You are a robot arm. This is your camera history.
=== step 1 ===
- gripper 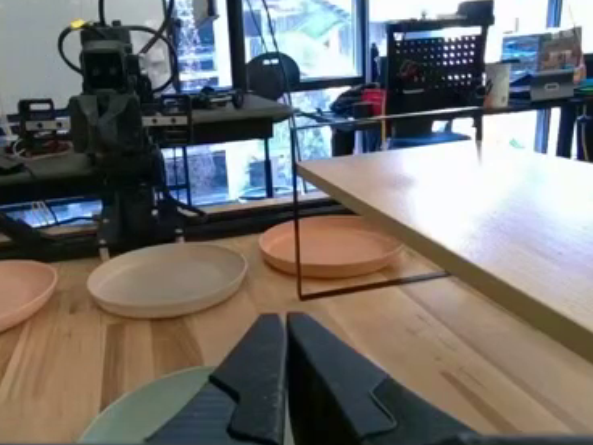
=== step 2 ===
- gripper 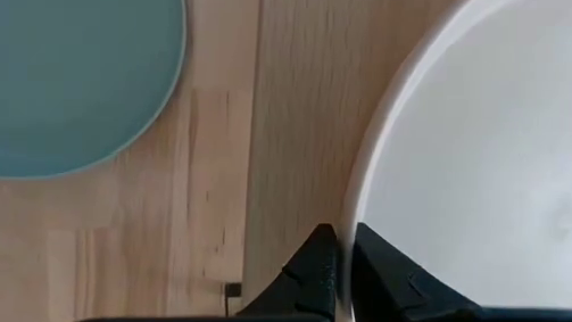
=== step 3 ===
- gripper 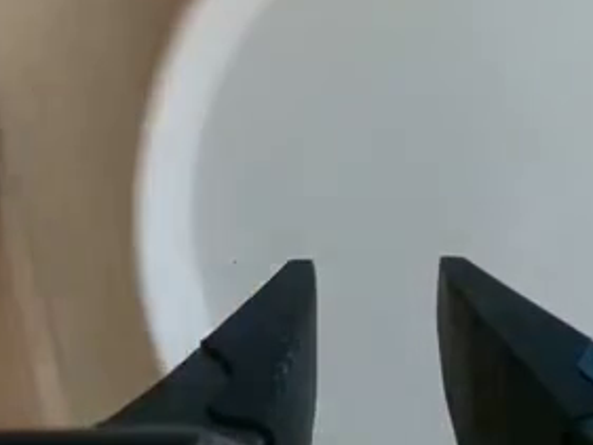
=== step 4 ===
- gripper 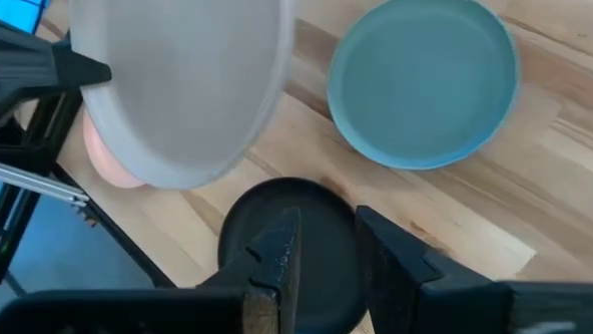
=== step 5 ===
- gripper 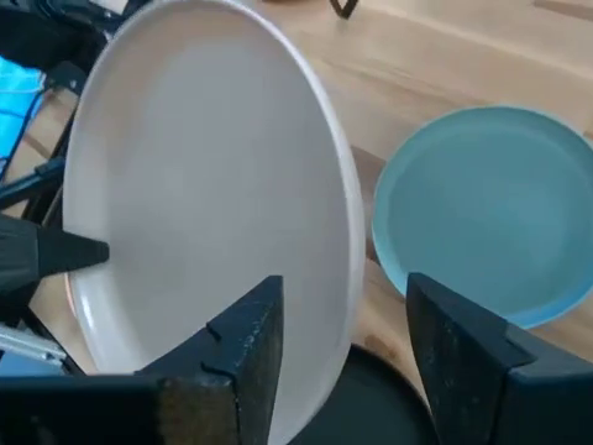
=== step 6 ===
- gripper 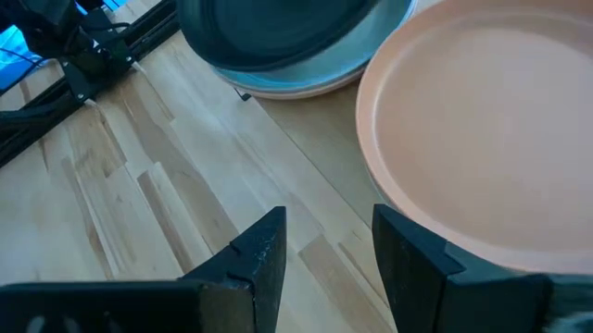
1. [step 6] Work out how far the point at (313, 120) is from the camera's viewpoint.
42.0 cm
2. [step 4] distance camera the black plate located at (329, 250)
38.1 cm
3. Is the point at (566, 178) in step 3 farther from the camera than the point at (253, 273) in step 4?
yep
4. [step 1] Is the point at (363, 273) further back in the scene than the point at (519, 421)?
yep
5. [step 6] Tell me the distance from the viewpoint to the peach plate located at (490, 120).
19.3 cm
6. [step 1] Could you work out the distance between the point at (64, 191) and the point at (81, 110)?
58.1 cm
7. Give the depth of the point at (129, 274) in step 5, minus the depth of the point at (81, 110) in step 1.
-28.4 cm
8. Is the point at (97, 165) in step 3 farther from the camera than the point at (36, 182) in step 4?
nope
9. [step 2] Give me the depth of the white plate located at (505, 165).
11.2 cm
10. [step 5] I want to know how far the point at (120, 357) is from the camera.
21.9 cm
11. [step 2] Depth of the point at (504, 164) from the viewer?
11.2 cm
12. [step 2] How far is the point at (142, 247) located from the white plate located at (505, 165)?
23.0 cm
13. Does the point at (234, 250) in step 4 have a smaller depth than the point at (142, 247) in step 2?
nope
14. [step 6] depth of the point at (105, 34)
54.6 cm
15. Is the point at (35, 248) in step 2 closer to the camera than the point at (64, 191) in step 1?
yep
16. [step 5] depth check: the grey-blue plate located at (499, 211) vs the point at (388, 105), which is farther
the point at (388, 105)
